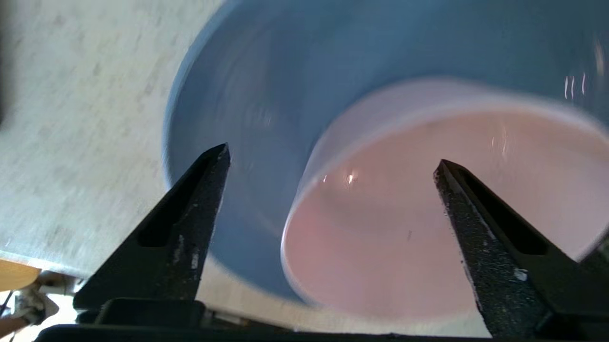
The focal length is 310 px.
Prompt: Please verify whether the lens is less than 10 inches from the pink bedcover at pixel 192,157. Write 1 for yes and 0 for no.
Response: I can't spot any pink bedcover.

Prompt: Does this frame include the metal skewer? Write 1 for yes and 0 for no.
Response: 0

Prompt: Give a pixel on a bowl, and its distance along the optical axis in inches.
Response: 428,228, 6.8 inches

